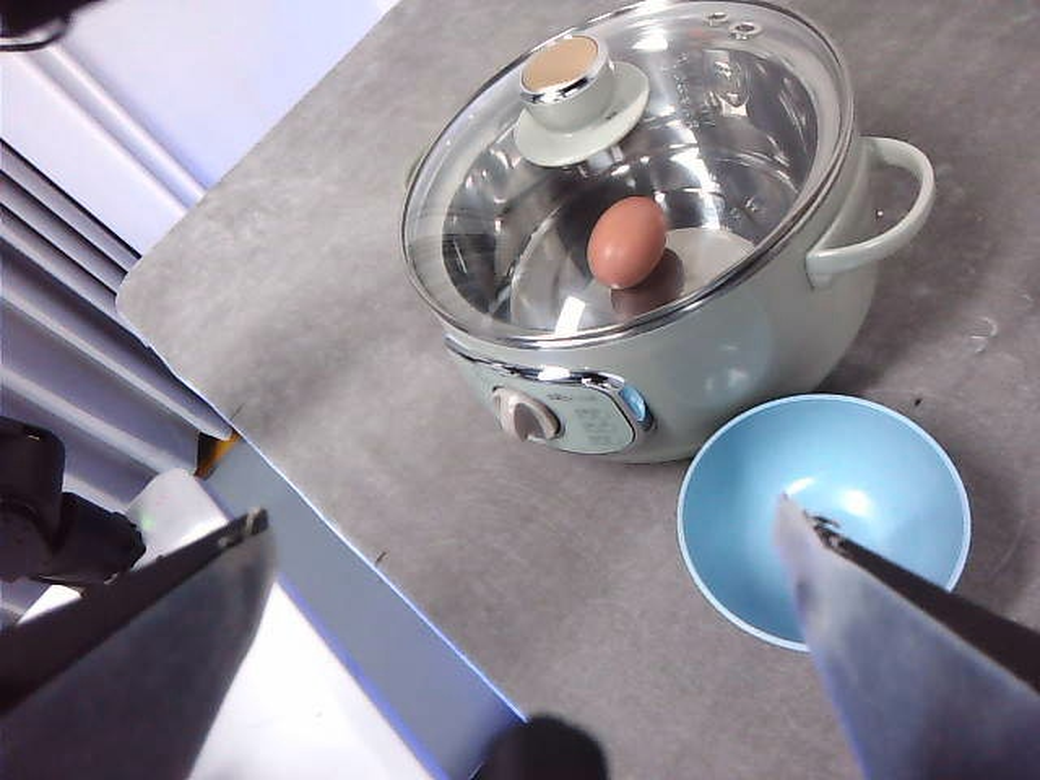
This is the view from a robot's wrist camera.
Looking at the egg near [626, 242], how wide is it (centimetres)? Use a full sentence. Width-wise, the egg near [626, 242] comes in at 4.4cm.
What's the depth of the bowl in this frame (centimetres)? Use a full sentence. The distance between the lens and the bowl is 36.0cm.
